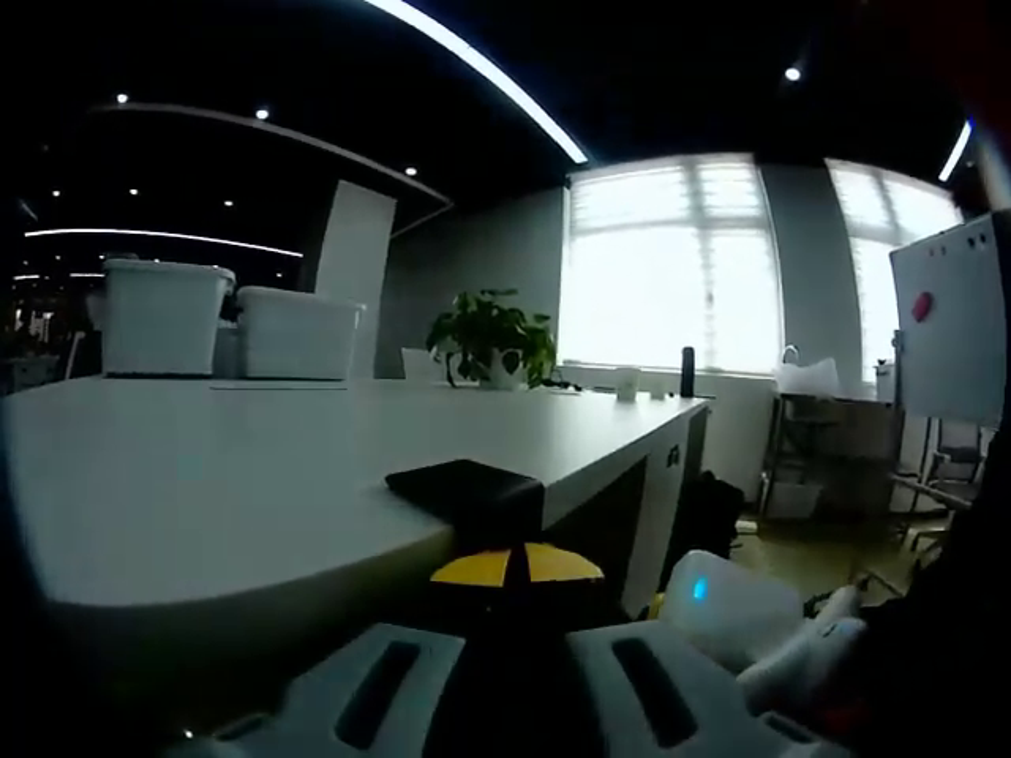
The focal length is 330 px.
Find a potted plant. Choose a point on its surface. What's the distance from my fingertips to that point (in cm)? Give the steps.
Where the fingertips would meet: pixel (509, 512), depth ≈ 12.4 cm
Potted plant: pixel (503, 348), depth ≈ 99.4 cm
Ahead = object depth - fingertip depth = 99.4 - 12.4 = 87.0 cm
Right of the fingertips ≈ -3.5 cm
Down from the fingertips ≈ -15.9 cm
Straight-line distance = √(ahead² + right² + down²) = √(87.0² + (-3.5)² + (-15.9)²) = 88.5 cm
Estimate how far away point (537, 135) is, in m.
2.483
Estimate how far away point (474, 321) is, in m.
1.001
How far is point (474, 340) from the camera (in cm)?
101.3
